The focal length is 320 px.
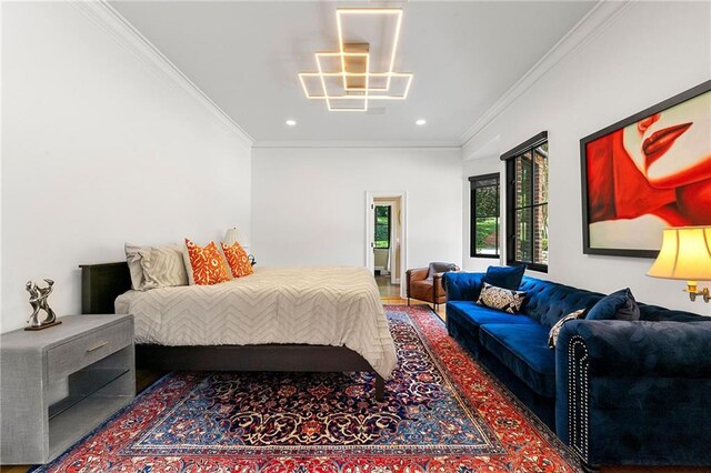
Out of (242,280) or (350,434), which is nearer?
(350,434)

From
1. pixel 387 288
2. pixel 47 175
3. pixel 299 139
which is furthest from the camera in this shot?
pixel 387 288

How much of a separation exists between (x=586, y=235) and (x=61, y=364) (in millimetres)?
3623

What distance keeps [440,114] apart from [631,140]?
2.71 metres

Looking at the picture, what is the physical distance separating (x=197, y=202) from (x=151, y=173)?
2.84ft

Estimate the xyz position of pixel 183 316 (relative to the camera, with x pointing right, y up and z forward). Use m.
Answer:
(-1.26, -0.59, 2.33)

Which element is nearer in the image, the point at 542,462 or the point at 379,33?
the point at 542,462

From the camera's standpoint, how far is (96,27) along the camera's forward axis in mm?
2459

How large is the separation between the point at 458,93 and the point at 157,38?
319 centimetres

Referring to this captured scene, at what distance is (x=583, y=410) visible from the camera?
1510 mm

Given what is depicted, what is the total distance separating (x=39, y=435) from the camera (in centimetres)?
156

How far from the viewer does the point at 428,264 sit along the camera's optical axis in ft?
19.5

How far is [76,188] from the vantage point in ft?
7.50

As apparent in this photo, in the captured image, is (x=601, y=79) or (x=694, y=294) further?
(x=601, y=79)

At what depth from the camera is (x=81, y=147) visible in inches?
92.0

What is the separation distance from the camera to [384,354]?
221cm

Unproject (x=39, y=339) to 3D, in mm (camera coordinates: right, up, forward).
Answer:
(-1666, -542, 1675)

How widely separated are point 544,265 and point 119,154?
13.9ft

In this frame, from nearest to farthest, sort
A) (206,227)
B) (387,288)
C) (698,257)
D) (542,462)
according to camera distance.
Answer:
1. (698,257)
2. (542,462)
3. (206,227)
4. (387,288)

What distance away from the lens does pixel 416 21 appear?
255cm

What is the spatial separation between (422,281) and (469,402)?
3109mm

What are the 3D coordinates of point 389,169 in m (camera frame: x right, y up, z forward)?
(0.63, 1.25, 5.90)

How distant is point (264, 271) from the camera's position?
3.90 m
